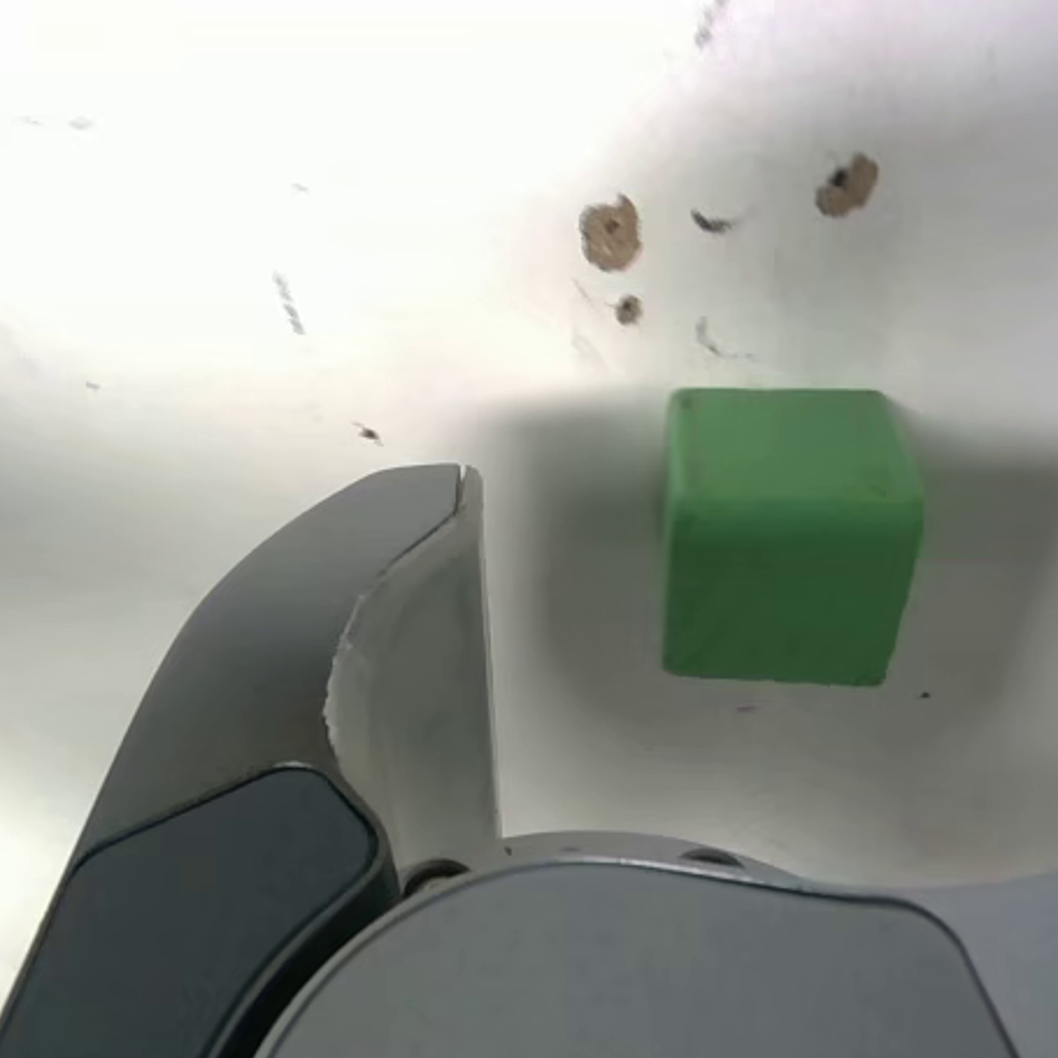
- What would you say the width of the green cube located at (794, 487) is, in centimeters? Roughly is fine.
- Just about 4 cm.
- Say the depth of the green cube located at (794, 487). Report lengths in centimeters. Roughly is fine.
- Around 14 cm.
